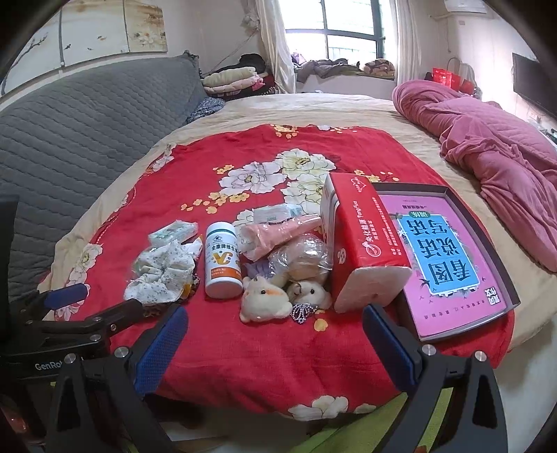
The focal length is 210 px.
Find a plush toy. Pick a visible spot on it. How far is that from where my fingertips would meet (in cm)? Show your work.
Where the fingertips would meet: at (278, 302), depth ≈ 12.9 cm
Plush toy: at (264, 301), depth ≈ 22.7 cm
Forward = object depth - fingertip depth = 22.7 - 12.9 = 9.8 cm
Right of the fingertips ≈ -1.5 cm
Down from the fingertips ≈ 2.6 cm
Total distance = sqrt(forward^2 + right^2 + down^2) = sqrt(9.8^2 + (-1.5)^2 + 2.6^2) = 10.2 cm
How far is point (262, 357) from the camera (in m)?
0.203
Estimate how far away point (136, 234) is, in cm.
38.1
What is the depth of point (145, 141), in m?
0.845
